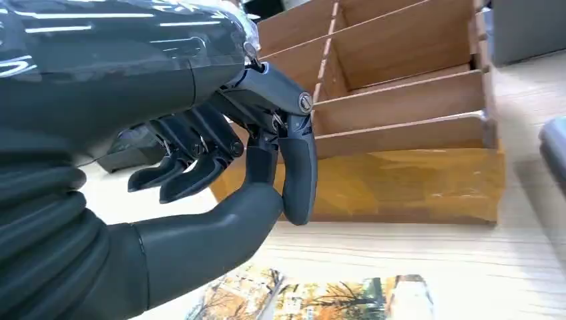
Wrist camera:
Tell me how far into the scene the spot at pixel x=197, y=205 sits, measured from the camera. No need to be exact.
Approx. 31 centimeters.

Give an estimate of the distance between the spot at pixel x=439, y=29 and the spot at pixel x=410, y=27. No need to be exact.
Approx. 2 centimeters.

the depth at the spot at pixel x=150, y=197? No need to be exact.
Approx. 38 centimeters.

